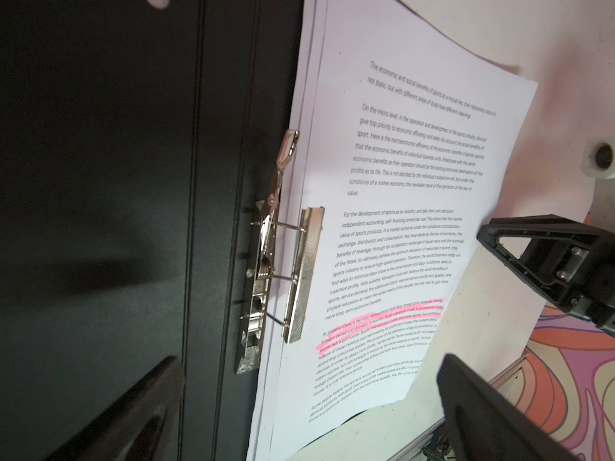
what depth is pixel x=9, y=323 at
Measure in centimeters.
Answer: Roughly 9.2 cm.
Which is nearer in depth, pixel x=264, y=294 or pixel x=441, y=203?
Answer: Pixel x=264, y=294.
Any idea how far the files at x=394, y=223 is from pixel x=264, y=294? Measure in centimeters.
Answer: Roughly 10.8 cm.
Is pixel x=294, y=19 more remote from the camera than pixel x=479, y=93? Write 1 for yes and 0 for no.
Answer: 0
